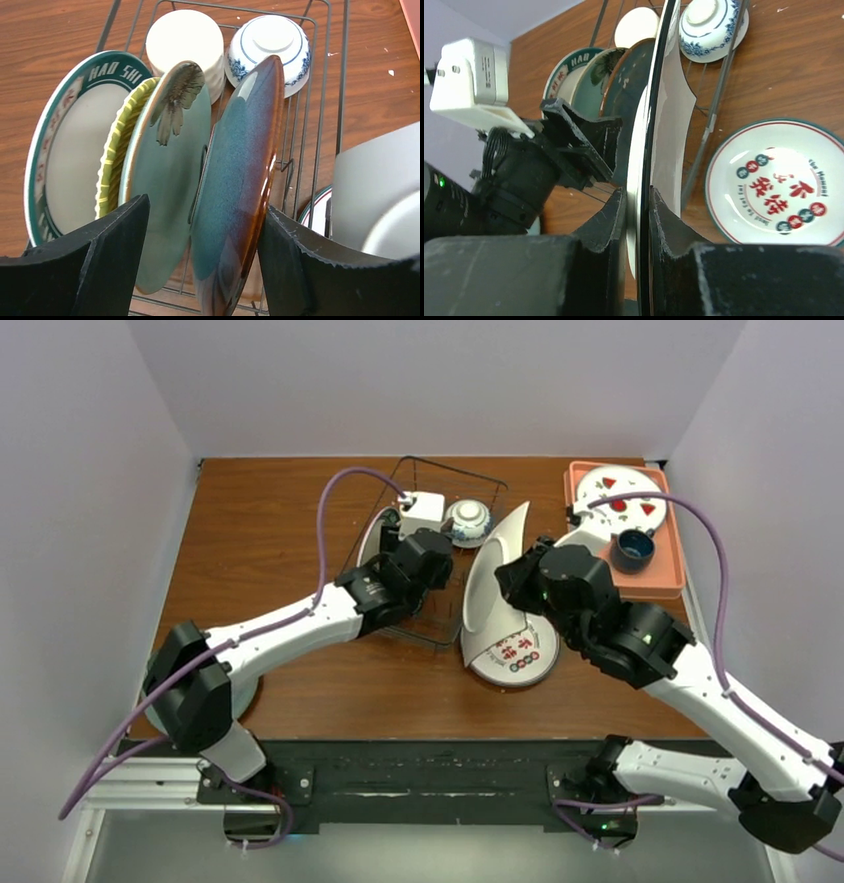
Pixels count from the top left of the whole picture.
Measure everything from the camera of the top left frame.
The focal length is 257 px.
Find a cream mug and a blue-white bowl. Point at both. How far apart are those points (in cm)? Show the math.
Cream mug: pixel (187, 39), depth ≈ 26.6 cm
Blue-white bowl: pixel (269, 43), depth ≈ 29.5 cm
Difference across the image ≈ 9.3 cm
Depth difference = 29.5 - 26.6 = 2.9 cm
Straight-line distance = sqrt(difference across the image^2 + depth difference^2) = sqrt(9.3^2 + 2.9^2) = 9.7 cm
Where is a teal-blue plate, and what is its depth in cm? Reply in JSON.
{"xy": [239, 177], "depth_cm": 12.7}
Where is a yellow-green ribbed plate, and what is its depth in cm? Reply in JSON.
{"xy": [111, 164], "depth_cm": 15.1}
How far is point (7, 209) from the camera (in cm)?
33.8
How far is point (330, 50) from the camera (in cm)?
38.3
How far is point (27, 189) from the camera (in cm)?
14.5
